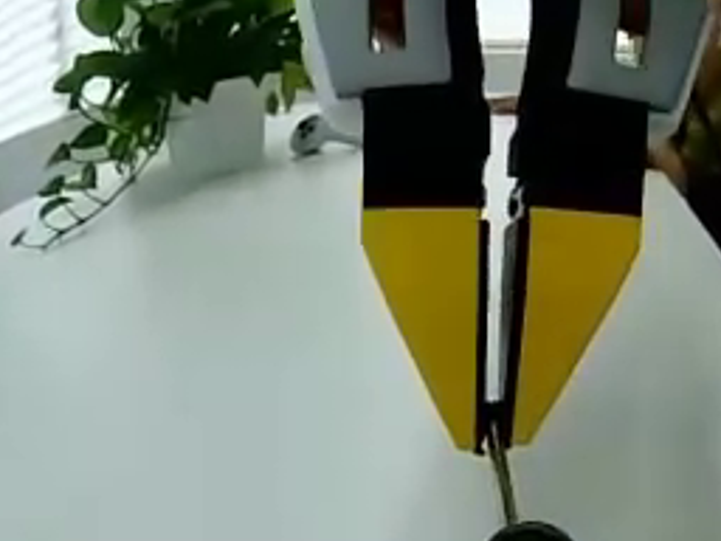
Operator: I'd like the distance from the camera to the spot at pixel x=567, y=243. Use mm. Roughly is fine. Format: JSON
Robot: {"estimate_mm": 100}
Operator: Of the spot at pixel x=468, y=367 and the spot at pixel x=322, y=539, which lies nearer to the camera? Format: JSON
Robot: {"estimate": "spot at pixel x=468, y=367"}
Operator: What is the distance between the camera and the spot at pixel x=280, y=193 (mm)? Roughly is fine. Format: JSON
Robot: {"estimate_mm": 628}
